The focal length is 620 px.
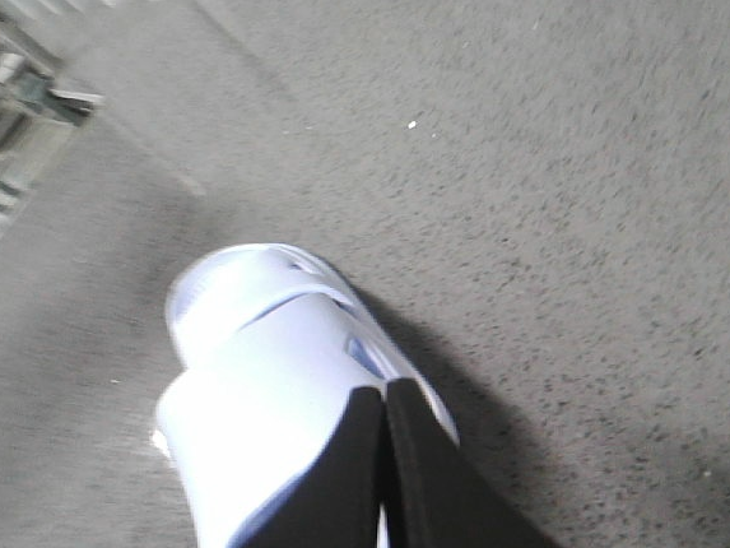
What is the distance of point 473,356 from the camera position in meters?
0.308

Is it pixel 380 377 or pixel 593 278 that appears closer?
pixel 380 377

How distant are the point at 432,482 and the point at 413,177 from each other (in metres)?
0.336

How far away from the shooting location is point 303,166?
47.9cm

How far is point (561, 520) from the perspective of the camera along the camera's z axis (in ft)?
0.812

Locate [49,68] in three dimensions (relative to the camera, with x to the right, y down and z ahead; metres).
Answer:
(-0.497, -0.325, 1.002)

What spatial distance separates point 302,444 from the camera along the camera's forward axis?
226mm

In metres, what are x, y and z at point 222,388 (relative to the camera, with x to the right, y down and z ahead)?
(-0.056, 0.045, 0.250)

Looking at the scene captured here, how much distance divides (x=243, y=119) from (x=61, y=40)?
2.379 ft

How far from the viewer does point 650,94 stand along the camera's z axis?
0.329 m

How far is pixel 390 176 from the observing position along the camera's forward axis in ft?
1.363

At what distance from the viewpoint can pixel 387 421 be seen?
0.320 feet

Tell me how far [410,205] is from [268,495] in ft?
0.707

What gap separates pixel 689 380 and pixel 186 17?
2.488ft

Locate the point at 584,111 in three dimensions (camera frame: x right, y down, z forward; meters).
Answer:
(0.124, -0.092, 0.349)

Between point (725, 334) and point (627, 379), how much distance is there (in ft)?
0.137

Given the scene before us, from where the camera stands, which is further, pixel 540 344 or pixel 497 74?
pixel 497 74

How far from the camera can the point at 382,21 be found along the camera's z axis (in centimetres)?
52.7

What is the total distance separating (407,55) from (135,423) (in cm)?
33.1

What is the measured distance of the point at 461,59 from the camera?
1.437ft

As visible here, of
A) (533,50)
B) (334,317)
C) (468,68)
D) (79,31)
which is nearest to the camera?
(334,317)

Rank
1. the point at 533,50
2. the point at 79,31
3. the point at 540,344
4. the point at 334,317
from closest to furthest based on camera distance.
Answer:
the point at 334,317
the point at 540,344
the point at 533,50
the point at 79,31
